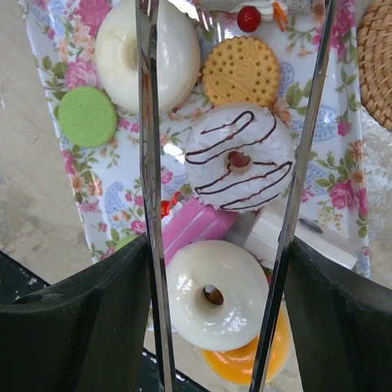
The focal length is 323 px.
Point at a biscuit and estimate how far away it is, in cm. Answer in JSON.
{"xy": [241, 71], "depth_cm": 19.6}
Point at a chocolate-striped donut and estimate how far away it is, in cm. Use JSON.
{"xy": [239, 159], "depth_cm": 19.6}
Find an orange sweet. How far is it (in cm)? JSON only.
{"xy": [239, 363], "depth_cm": 21.4}
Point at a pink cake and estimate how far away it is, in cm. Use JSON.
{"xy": [194, 228], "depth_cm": 21.6}
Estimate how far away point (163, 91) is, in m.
0.190
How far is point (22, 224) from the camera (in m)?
0.301
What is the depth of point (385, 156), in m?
0.201
